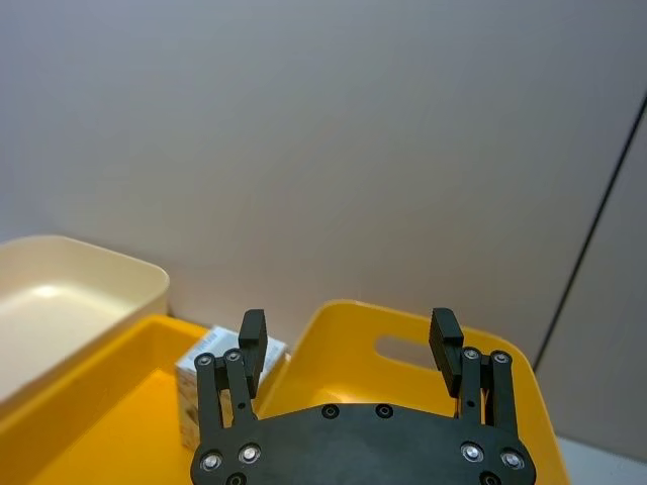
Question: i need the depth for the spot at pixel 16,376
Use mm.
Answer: Approximately 423 millimetres.

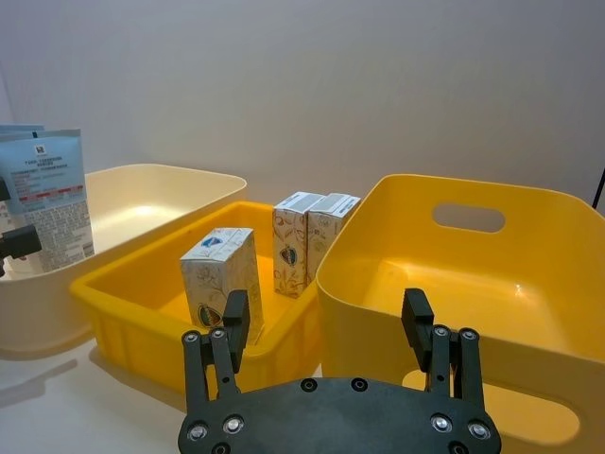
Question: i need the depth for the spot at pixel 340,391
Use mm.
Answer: Approximately 117 millimetres.

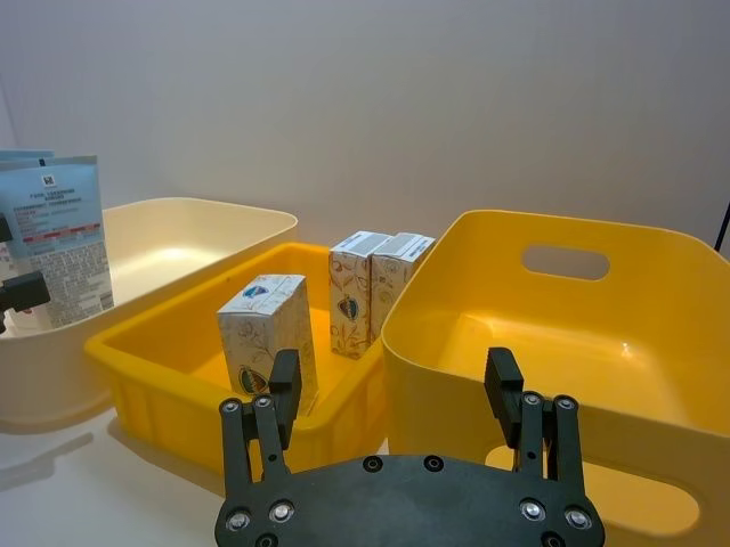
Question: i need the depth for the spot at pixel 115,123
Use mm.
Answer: Approximately 643 millimetres.

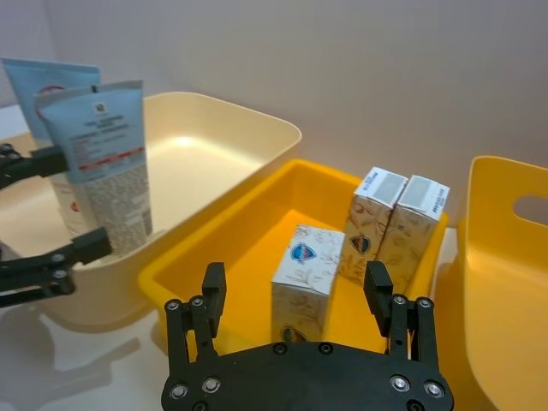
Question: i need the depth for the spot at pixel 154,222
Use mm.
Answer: Approximately 394 millimetres.

